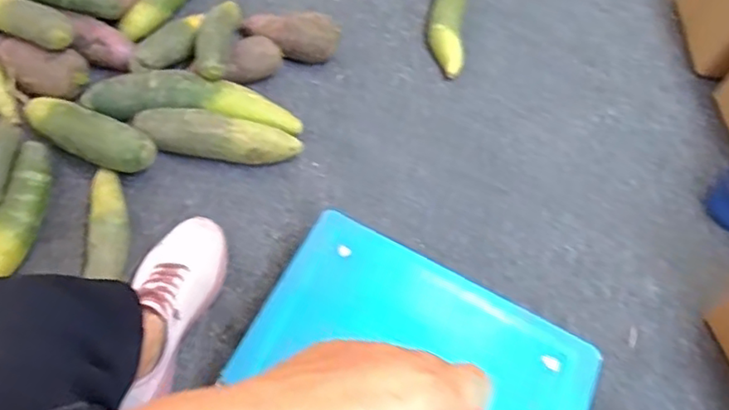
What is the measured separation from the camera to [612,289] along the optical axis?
0.804 metres

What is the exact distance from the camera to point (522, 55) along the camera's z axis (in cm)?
96.4

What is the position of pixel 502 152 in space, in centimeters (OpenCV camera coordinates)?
(19.2, -7.7, 88.2)

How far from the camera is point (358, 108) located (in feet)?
2.951

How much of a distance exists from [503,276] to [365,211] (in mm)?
189

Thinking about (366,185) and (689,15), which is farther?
(689,15)

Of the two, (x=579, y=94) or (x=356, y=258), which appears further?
(x=579, y=94)

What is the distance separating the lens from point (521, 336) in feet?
2.190

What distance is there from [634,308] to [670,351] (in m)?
0.058

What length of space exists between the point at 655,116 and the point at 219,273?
2.226 ft

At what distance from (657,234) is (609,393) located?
9.30 inches

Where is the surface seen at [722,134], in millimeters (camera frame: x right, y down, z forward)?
(519, -107, 936)

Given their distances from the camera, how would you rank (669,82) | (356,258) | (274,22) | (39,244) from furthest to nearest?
(669,82), (274,22), (39,244), (356,258)

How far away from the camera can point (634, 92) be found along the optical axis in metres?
0.964

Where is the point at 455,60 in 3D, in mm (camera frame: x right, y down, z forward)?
(136, -222, 923)

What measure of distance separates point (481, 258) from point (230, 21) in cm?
48.6

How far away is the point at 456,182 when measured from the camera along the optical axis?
850mm

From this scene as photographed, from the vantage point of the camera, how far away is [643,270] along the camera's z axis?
2.697 ft

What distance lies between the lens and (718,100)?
0.942 meters

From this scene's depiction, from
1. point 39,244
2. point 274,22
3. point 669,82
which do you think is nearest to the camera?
point 39,244

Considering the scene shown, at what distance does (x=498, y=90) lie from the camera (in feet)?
3.052

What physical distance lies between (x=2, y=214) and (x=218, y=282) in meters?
0.278
